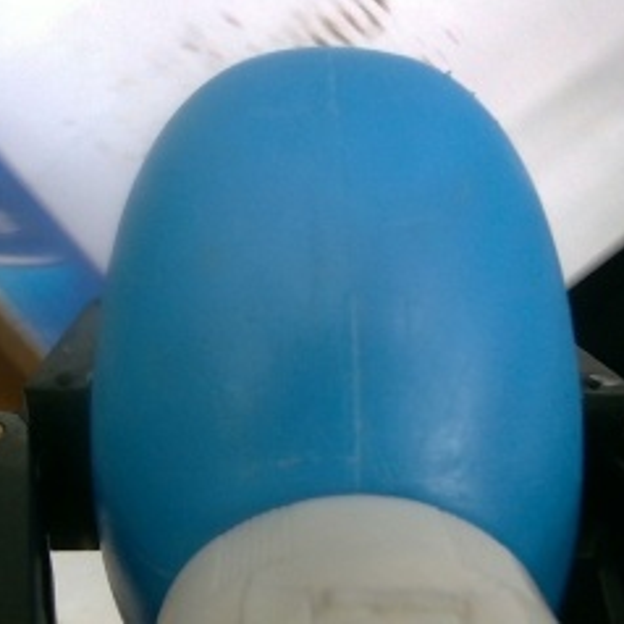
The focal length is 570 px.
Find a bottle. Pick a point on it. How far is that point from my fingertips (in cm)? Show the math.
Where the fingertips would meet: pixel (290, 347), depth ≈ 11.4 cm
Bottle: pixel (339, 321), depth ≈ 6.5 cm
Forward = object depth − fingertip depth = 6.5 − 11.4 = -4.9 cm
Right of the fingertips ≈ 0.2 cm
Down from the fingertips ≈ -0.6 cm
Distance = √(forward² + right² + down²) = √((-4.9)² + 0.2² + (-0.6)²) = 4.9 cm
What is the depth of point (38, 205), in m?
0.378
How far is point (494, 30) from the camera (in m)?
0.375
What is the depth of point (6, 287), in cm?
25.4
